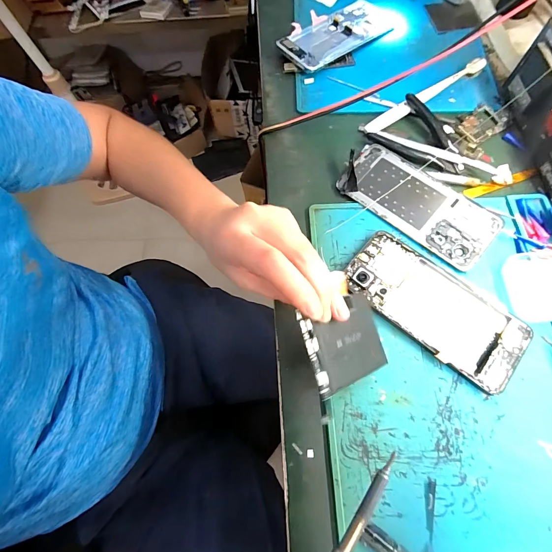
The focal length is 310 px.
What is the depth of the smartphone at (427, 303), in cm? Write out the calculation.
Edges: (355, 256), (517, 366)
Physical span parallel to the image plane ≈ 17.8 cm
Span in pixels = √((517 − 355)² + (366 − 256)²) = 196 px
Depth = focal length × physical span ÷ span in pixels = 310 × 17.8 ÷ 196 = 28.2 cm
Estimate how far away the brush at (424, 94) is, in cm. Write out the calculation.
Edges: (364, 132), (486, 60)
Physical span parallel to the image plane ≈ 17.5 cm
Span in pixels = √((486 − 364)² + (132 − 60)²) = 142 px
Depth = focal length × physical span ÷ span in pixels = 310 × 17.5 ÷ 142 = 38.2 cm
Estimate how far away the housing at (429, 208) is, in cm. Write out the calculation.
Edges: (351, 159), (486, 248)
Physical span parallel to the image plane ≈ 16.9 cm
Span in pixels = √((486 − 351)² + (248 − 159)²) = 162 px
Depth = focal length × physical span ÷ span in pixels = 310 × 16.9 ÷ 162 = 32.3 cm
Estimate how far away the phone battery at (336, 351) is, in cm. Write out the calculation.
Edges: (296, 311), (324, 398)
Physical span parallel to the image plane ≈ 7.2 cm
Span in pixels = √((324 − 296)² + (398 − 311)²) = 91 px
Depth = focal length × physical span ÷ span in pixels = 310 × 7.2 ÷ 91 = 24.5 cm
